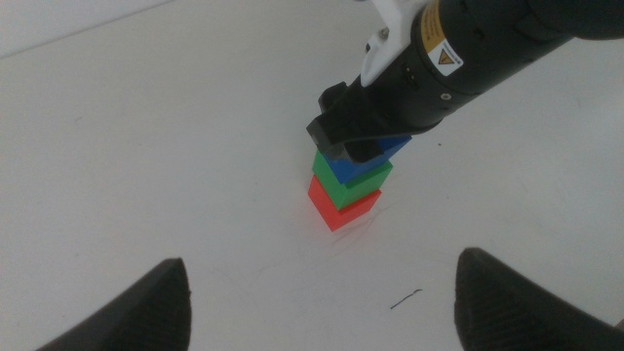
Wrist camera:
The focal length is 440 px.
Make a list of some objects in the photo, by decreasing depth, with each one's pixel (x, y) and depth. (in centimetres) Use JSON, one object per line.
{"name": "red block", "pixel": [334, 218], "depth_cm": 43.6}
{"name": "green block", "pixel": [341, 196], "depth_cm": 39.0}

